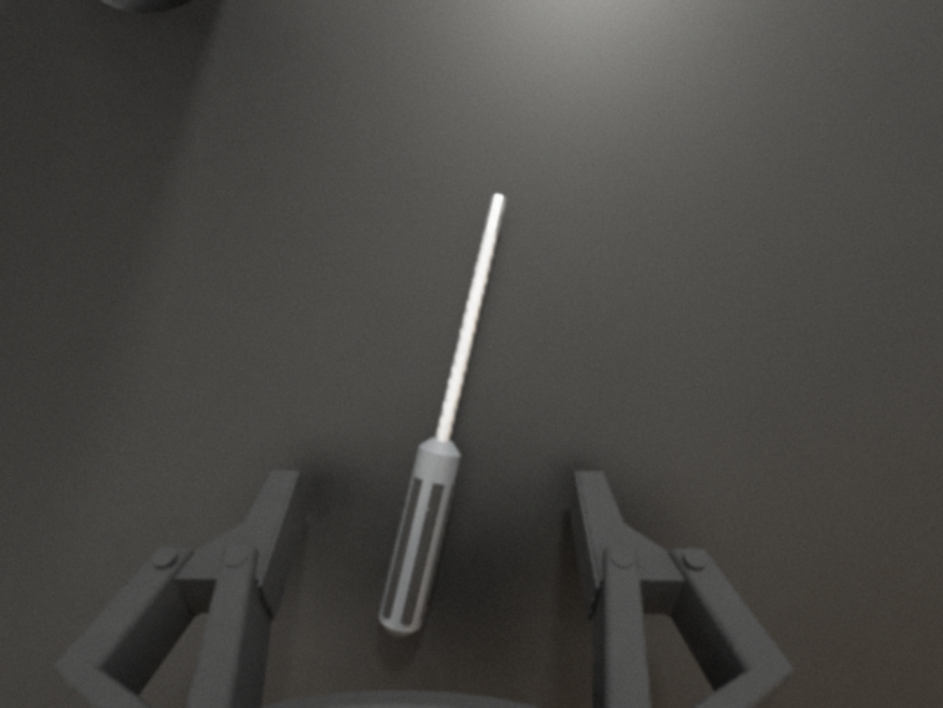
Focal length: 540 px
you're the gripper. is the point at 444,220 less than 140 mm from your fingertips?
yes
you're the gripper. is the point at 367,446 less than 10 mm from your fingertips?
no
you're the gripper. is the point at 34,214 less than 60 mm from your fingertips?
no
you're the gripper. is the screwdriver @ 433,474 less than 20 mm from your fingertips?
yes
